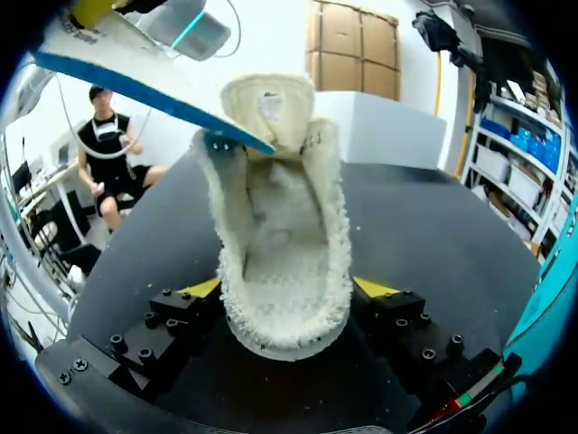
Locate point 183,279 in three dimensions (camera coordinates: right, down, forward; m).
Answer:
(-0.082, 0.051, 0.128)

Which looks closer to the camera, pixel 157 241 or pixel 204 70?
pixel 157 241

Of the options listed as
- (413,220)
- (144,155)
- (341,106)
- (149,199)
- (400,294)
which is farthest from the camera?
(144,155)

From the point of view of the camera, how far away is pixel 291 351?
6.8 centimetres

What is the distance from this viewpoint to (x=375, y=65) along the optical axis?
106.4 cm

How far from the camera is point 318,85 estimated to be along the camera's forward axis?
3.745 ft

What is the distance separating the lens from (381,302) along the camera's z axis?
0.073 m

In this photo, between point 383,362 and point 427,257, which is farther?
point 427,257

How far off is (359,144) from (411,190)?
0.436ft

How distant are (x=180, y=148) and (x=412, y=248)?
1.734 m

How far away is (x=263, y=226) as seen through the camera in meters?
0.161

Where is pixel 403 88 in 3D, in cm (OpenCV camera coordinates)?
(99.2, -109.7, 116.9)

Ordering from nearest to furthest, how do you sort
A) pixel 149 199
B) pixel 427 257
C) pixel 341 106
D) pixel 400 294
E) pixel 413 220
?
pixel 400 294
pixel 427 257
pixel 413 220
pixel 149 199
pixel 341 106

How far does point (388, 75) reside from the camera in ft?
3.648

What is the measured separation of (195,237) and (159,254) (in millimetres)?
41

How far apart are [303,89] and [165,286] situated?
0.181m

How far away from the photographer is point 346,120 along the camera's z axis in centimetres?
32.4

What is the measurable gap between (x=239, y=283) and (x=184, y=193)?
21.5 cm

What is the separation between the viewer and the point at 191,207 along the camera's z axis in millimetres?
213

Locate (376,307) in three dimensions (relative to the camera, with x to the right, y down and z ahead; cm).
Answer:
(4.0, 4.3, 7.4)

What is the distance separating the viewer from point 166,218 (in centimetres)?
19.4

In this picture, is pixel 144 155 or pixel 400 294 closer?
pixel 400 294

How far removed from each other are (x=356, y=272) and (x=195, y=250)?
0.454 ft
